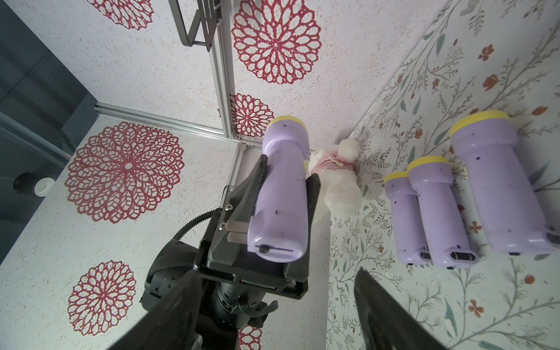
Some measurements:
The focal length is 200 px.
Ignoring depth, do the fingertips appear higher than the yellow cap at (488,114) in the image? no
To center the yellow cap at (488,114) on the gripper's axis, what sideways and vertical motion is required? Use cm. right: 20.6 cm, up: 4.9 cm
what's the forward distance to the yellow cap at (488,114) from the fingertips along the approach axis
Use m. 0.133 m
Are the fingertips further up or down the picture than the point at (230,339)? up
